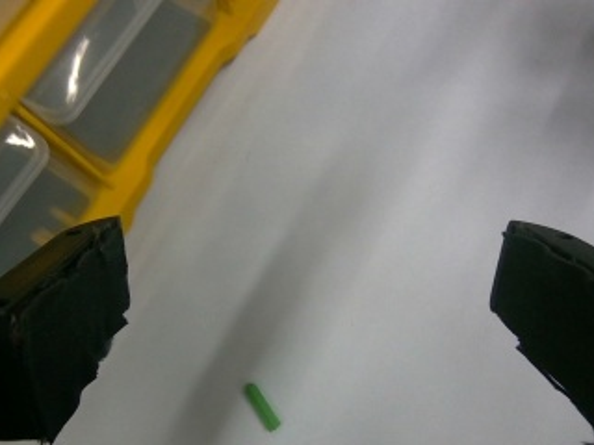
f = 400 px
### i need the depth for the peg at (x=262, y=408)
about 20.3 cm

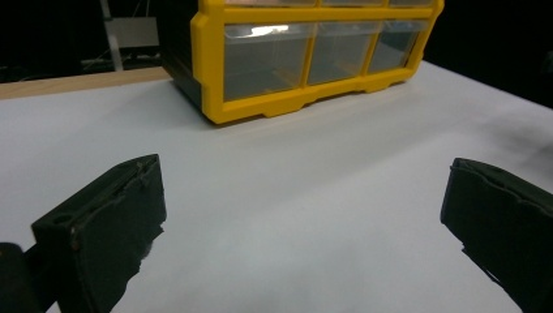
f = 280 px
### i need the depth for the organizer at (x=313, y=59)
about 35.3 cm

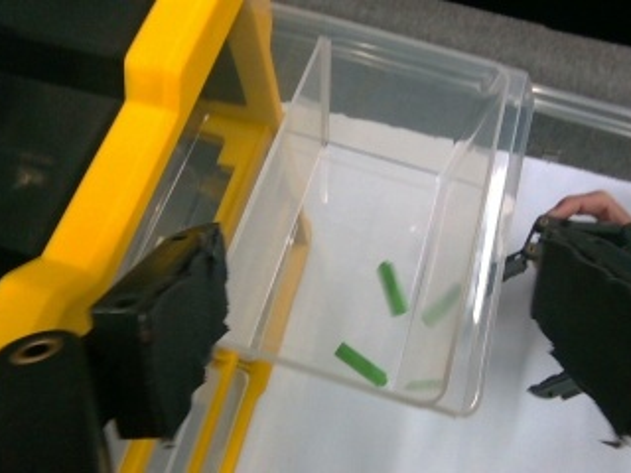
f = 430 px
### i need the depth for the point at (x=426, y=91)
about 16.4 cm

